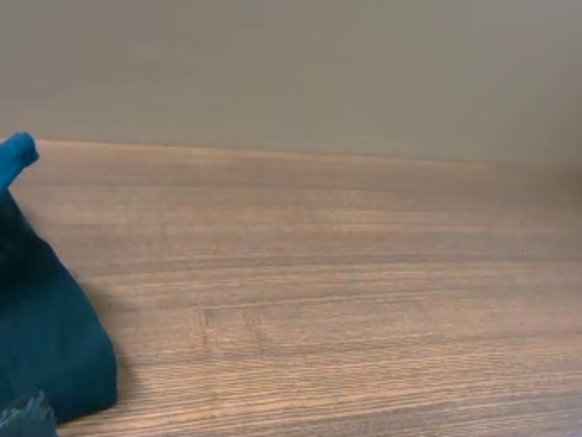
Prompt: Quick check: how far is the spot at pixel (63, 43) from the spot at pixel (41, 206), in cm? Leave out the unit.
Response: 17.2

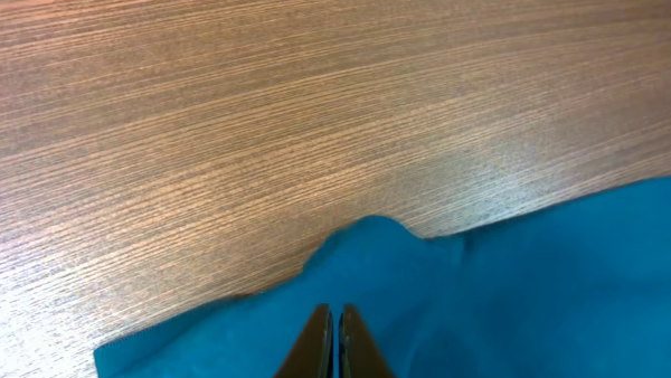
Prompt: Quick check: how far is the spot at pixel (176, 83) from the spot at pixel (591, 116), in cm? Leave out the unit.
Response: 32.0

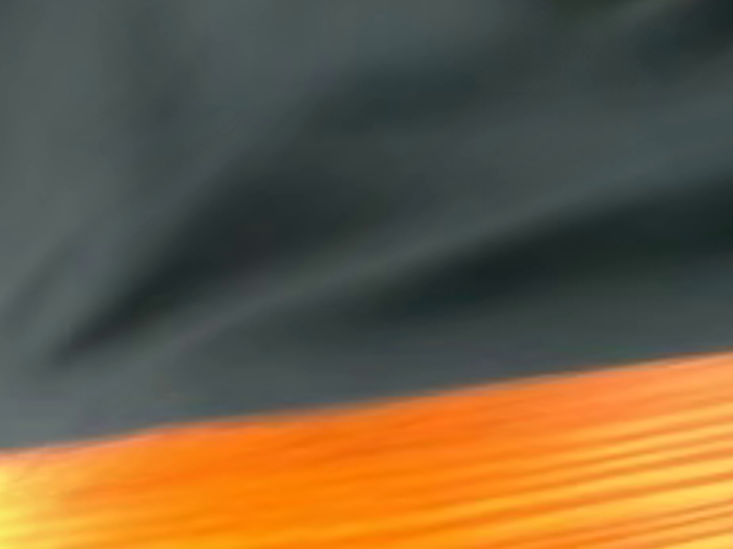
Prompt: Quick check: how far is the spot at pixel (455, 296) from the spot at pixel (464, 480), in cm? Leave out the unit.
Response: 4.6

